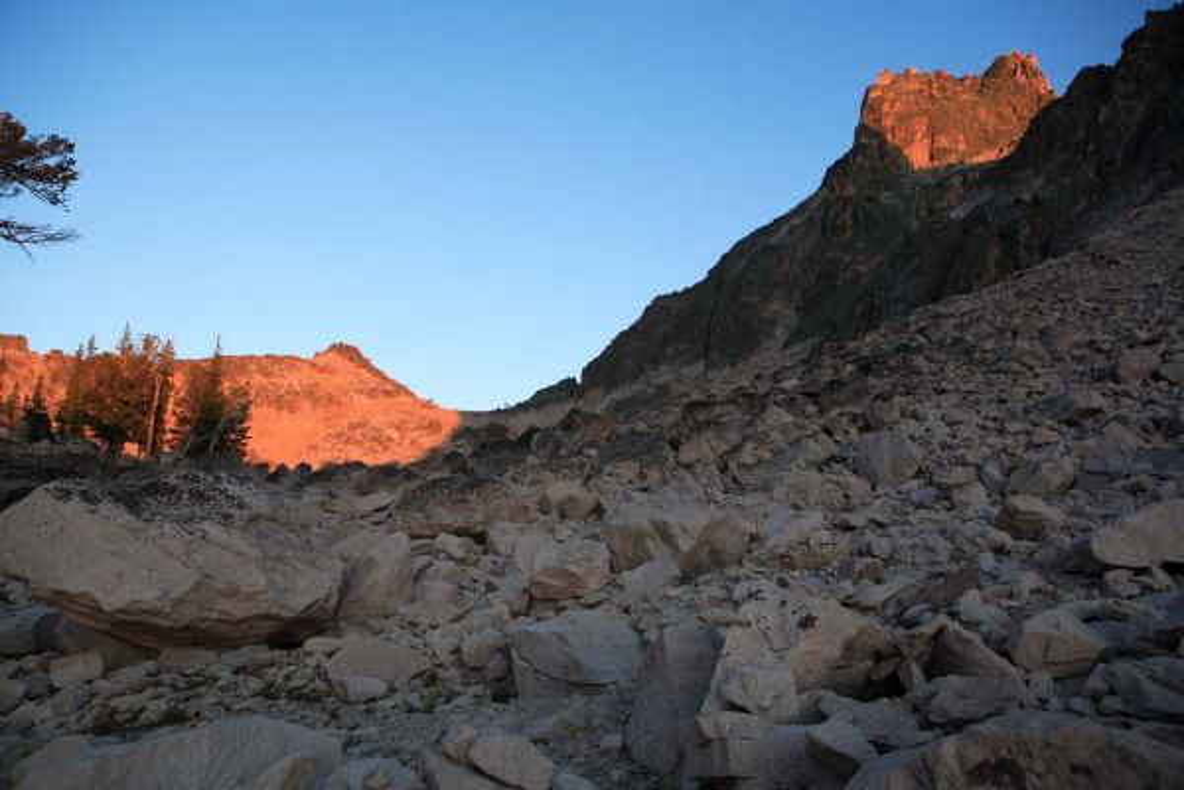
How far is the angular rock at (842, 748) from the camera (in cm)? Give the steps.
Endpoints: (815, 724), (852, 775)
Real span ≈ 27.1 cm
Span in pixels = √((852 - 815)² + (775 - 724)²) = 63 px
Focal length ≈ 800 px
Distance from the camera = focal length · real span / span in pixels = 800 · 27.1 / 63 = 344.1 cm
